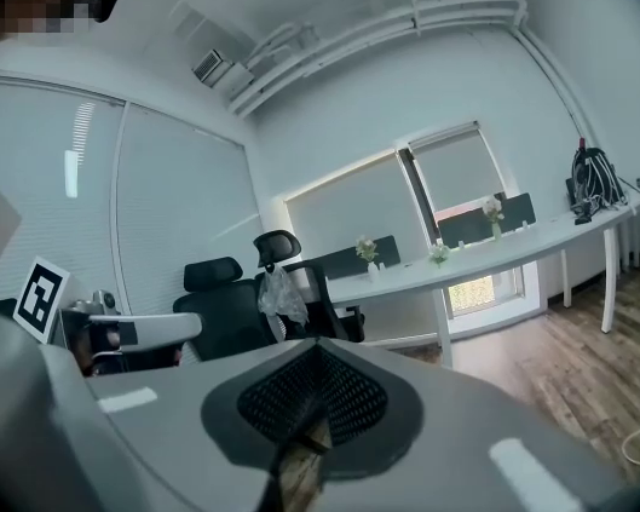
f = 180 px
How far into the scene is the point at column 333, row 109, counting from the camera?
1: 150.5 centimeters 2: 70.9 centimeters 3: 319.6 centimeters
1
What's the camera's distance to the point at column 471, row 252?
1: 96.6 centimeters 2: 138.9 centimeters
1
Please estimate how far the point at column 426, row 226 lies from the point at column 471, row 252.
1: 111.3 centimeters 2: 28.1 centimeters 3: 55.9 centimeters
3
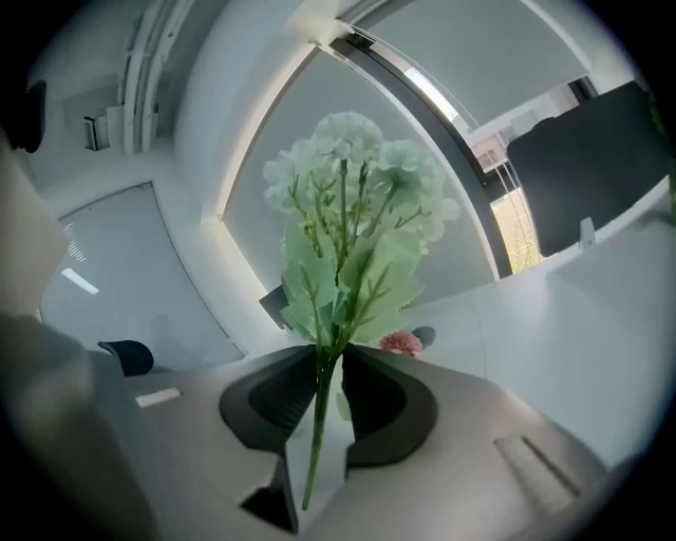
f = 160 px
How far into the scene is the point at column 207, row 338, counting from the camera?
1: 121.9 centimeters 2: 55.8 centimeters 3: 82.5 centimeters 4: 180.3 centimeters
3
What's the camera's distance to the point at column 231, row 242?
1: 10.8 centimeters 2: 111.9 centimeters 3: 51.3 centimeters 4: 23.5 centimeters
2
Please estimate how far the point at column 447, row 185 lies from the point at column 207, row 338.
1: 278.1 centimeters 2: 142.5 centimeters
2
